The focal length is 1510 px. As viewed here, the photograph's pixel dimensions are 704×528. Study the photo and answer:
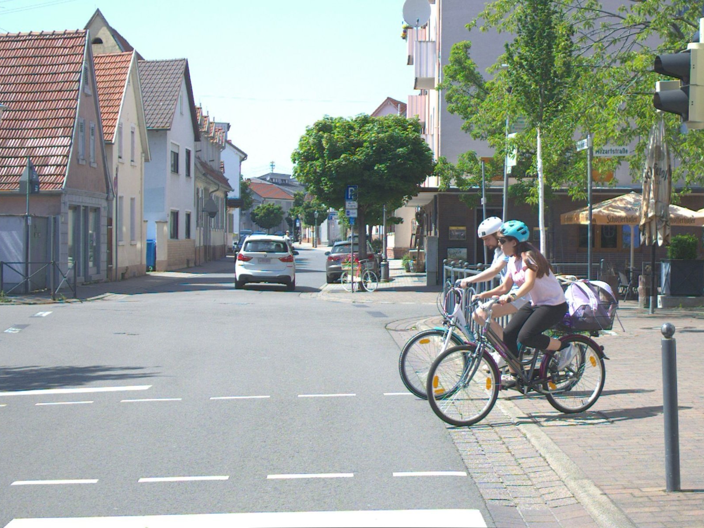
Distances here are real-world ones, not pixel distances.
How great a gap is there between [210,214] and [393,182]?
29196 millimetres

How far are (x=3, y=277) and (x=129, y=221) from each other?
464 inches

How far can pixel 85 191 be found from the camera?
43.6 meters

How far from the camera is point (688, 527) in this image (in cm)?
727

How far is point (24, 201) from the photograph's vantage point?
42862 millimetres

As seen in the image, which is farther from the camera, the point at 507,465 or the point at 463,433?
the point at 463,433

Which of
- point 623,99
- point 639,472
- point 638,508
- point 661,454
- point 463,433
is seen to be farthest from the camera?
point 623,99

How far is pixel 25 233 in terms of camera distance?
126 feet

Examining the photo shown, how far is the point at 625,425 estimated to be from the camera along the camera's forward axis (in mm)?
10973

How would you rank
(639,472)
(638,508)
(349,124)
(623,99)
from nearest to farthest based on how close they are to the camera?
(638,508)
(639,472)
(623,99)
(349,124)

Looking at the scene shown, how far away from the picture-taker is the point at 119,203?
4919 cm

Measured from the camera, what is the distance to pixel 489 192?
40.4 meters

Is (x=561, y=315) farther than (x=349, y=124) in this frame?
No

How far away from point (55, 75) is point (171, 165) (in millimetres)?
17347

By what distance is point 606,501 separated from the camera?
26.6 ft

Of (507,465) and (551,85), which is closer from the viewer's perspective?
(507,465)

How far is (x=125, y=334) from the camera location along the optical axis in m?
23.6

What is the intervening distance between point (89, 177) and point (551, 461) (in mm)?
36042

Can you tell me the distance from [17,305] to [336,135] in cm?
1377

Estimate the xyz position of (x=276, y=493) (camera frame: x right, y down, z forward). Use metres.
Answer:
(-0.43, 1.30, 8.59)

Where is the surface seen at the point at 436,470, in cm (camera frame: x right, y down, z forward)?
(52, 127, 932)

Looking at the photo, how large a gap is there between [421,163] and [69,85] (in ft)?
35.9

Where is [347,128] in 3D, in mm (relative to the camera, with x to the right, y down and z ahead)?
(-138, -3836, 43036)
